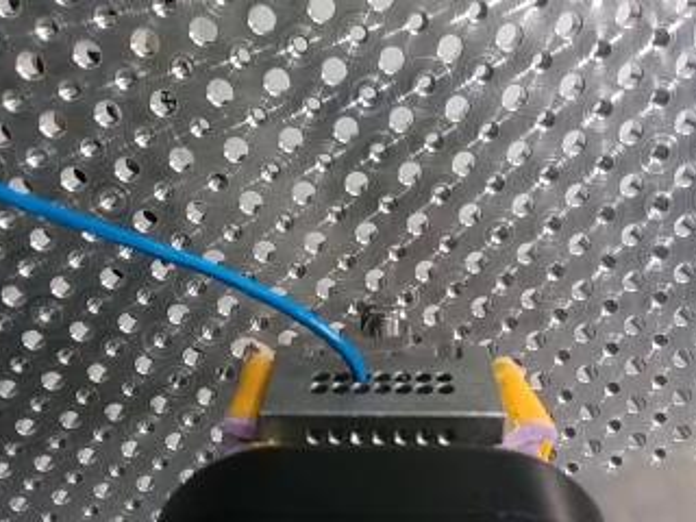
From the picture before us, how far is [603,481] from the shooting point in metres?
0.30

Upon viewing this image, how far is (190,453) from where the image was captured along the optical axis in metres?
0.29

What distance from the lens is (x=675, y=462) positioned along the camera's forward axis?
0.29 m

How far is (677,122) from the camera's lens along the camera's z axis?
0.763ft

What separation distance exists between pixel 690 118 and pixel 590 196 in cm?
4.3

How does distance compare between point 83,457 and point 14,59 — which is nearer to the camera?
point 14,59

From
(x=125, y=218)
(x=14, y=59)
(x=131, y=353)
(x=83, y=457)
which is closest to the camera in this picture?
(x=14, y=59)

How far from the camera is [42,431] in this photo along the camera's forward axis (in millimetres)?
288

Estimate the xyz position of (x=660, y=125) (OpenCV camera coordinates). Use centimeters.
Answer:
(11.2, -4.9, 23.3)

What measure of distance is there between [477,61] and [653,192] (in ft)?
0.28

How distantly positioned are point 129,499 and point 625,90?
0.885 feet

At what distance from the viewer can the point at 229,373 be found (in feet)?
0.90

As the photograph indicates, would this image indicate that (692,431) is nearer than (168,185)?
No

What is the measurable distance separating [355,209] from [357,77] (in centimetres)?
4.8

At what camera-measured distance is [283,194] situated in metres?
0.24

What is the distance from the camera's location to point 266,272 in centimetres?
25.8

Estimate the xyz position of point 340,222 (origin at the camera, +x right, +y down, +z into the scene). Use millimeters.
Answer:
(-3, -14, 249)
